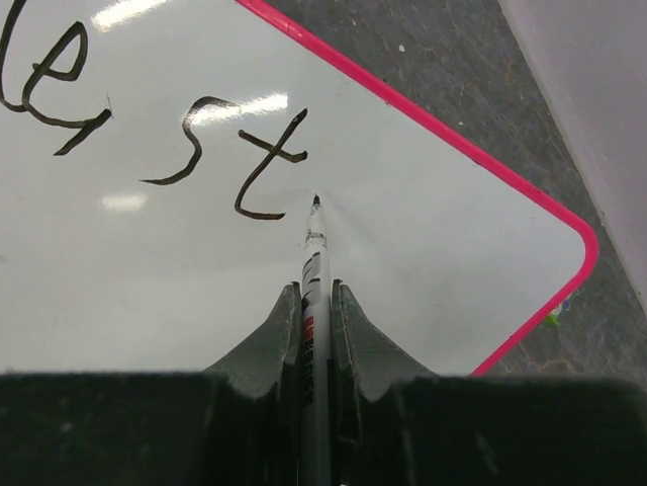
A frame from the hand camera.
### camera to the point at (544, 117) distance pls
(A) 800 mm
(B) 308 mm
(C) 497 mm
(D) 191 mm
C

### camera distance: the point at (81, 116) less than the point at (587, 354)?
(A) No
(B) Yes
B

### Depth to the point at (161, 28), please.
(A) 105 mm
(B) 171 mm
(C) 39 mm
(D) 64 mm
B

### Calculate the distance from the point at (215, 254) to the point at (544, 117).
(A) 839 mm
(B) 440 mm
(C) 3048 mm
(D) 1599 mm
B

